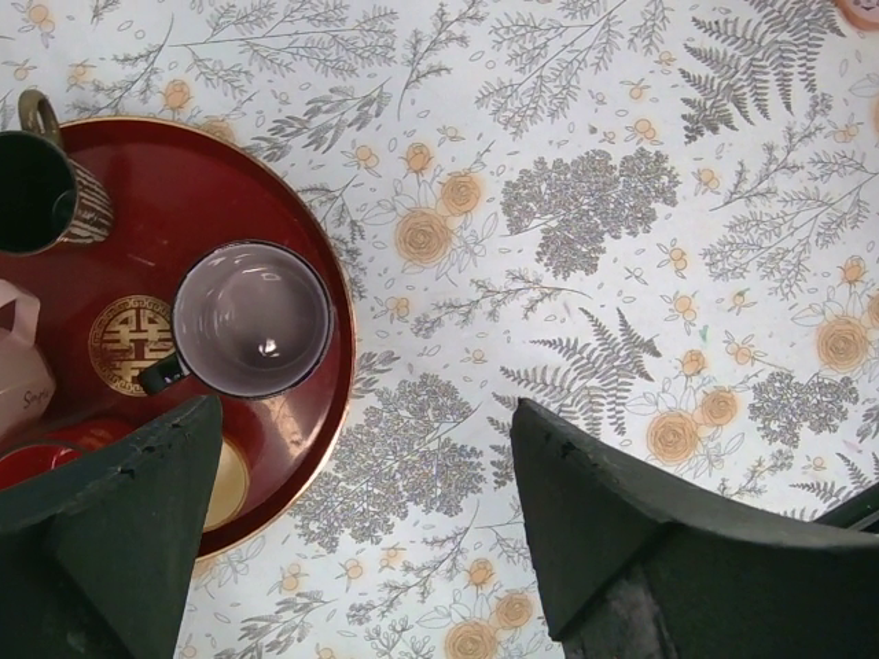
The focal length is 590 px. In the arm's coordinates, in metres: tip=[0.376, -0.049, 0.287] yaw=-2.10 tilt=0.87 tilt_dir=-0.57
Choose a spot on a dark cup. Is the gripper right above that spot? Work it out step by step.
Dark cup: pixel (35, 206)
Where the gripper would land: (350, 361)
Offset right in the image ≈ -0.200 m
Offset up in the image ≈ 0.098 m
Image right, in the arm's axes = (cos(yaw), sin(yaw)) = (cos(-2.10), sin(-2.10)) = (-0.505, -0.863)
Image up, in the arm's axes = (-sin(yaw), cos(yaw)) = (0.863, -0.505)
Move = offset right * image right + offset up * image up = -0.200 * (-0.505, -0.863) + 0.098 * (0.863, -0.505) = (0.186, 0.123) m
New position = tip + move = (0.376, -0.049) + (0.186, 0.123) = (0.562, 0.074) m
Length of the move = sqrt(0.186^2 + 0.123^2) = 0.223 m
Lined up (within 0.02 m)? 0.223 >= 0.02, so no
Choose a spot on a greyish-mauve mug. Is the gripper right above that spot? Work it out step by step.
Greyish-mauve mug: pixel (253, 301)
Where the gripper would land: (350, 361)
Offset right in the image ≈ -0.066 m
Offset up in the image ≈ 0.040 m
Image right, in the arm's axes = (cos(yaw), sin(yaw)) = (cos(-2.10), sin(-2.10)) = (-0.505, -0.863)
Image up, in the arm's axes = (-sin(yaw), cos(yaw)) = (0.863, -0.505)
Move = offset right * image right + offset up * image up = -0.066 * (-0.505, -0.863) + 0.040 * (0.863, -0.505) = (0.068, 0.037) m
New position = tip + move = (0.376, -0.049) + (0.068, 0.037) = (0.444, -0.012) m
Length of the move = sqrt(0.068^2 + 0.037^2) = 0.077 m
Lined up (within 0.02 m)? 0.077 >= 0.02, so no
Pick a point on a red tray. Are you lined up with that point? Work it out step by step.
Red tray: pixel (195, 192)
Where the gripper would land: (350, 361)
Offset right in the image ≈ -0.107 m
Offset up in the image ≈ 0.116 m
Image right, in the arm's axes = (cos(yaw), sin(yaw)) = (cos(-2.10), sin(-2.10)) = (-0.505, -0.863)
Image up, in the arm's axes = (-sin(yaw), cos(yaw)) = (0.863, -0.505)
Move = offset right * image right + offset up * image up = -0.107 * (-0.505, -0.863) + 0.116 * (0.863, -0.505) = (0.154, 0.034) m
New position = tip + move = (0.376, -0.049) + (0.154, 0.034) = (0.530, -0.015) m
Length of the move = sqrt(0.154^2 + 0.034^2) = 0.158 m
Lined up (within 0.02 m)? 0.158 >= 0.02, so no
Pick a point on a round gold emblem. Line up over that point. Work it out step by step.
Round gold emblem: pixel (131, 337)
Where the gripper would land: (350, 361)
Offset right in the image ≈ -0.153 m
Offset up in the image ≈ 0.017 m
Image right, in the arm's axes = (cos(yaw), sin(yaw)) = (cos(-2.10), sin(-2.10)) = (-0.505, -0.863)
Image up, in the arm's axes = (-sin(yaw), cos(yaw)) = (0.863, -0.505)
Move = offset right * image right + offset up * image up = -0.153 * (-0.505, -0.863) + 0.017 * (0.863, -0.505) = (0.092, 0.123) m
New position = tip + move = (0.376, -0.049) + (0.092, 0.123) = (0.468, 0.074) m
Length of the move = sqrt(0.092^2 + 0.123^2) = 0.154 m
Lined up before the move (within 0.02 m)? 0.154 >= 0.02, so no
